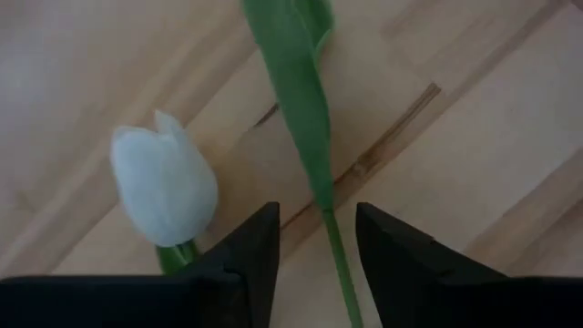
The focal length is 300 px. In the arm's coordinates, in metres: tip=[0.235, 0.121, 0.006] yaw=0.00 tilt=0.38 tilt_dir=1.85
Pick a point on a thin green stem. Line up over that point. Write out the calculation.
Thin green stem: at (339, 264)
Spot straight below the gripper: (321, 214)
Offset right in the picture ≈ 0.007 m
Offset up in the picture ≈ -0.020 m
Picture right, in the arm's axes = (cos(yaw), sin(yaw)) = (cos(0.00), sin(0.00)) = (1.000, 0.000)
Picture up, in the arm's axes = (-sin(yaw), cos(yaw)) = (0.000, 1.000)
Move = offset right × picture right + offset up × picture up = 0.007 × (1.000, 0.000) + (-0.020) × (0.000, 1.000) = (0.007, -0.020) m
Goal = tip + move = (0.235, 0.121) + (0.007, -0.020) = (0.242, 0.101) m
Distance to move = √(0.007² + (-0.020)²) = 0.021 m
Lined up to begin with (within 0.02 m)? 0.021 ≥ 0.02, so no
